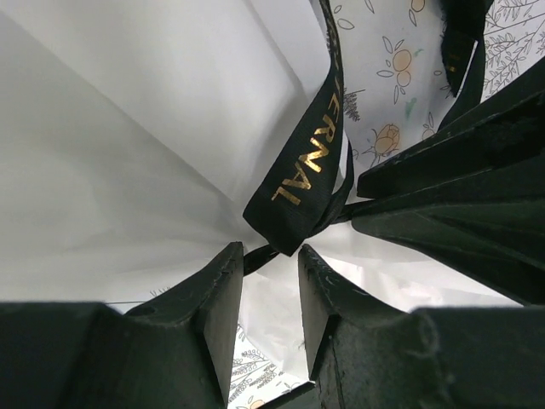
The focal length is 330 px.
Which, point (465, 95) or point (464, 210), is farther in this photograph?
point (465, 95)

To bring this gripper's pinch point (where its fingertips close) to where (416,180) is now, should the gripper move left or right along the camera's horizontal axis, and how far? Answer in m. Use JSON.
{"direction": "right", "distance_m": 0.066}

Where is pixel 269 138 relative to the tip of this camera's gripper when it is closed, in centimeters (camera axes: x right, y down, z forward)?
(0.0, -5.4, 1.9)

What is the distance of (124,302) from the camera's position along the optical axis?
16.8 cm

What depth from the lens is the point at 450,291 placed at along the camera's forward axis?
259 mm

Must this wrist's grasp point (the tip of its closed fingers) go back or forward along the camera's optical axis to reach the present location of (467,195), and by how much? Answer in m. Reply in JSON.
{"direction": "back", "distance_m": 0.042}

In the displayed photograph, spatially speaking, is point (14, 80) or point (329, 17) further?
point (329, 17)

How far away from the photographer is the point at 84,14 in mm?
125

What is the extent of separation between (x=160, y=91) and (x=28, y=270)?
0.323 ft

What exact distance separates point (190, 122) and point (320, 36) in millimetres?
72

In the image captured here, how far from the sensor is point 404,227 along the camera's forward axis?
0.130 meters

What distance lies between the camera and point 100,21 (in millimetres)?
127

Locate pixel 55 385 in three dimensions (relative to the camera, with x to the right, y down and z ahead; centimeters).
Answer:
(-1.9, 1.6, 2.9)

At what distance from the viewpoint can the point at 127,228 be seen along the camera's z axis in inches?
6.11

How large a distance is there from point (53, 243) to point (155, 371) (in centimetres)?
12.5

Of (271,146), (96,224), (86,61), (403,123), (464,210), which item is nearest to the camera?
(464,210)

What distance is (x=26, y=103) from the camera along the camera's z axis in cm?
12.8

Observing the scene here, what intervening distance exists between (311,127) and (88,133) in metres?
0.092

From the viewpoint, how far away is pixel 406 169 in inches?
5.69

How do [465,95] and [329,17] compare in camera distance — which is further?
[465,95]

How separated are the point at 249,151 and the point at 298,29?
0.059 m

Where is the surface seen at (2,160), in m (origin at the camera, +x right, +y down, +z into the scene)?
(-0.108, -0.019, 0.130)

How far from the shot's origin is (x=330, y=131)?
0.435 feet

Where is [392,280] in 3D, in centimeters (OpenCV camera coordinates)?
(8.3, 5.1, 23.3)

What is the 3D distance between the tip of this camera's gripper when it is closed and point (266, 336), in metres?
0.086

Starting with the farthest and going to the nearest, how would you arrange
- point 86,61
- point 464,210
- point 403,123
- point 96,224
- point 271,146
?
point 403,123 > point 271,146 > point 96,224 > point 86,61 > point 464,210

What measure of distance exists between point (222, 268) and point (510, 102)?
0.113m
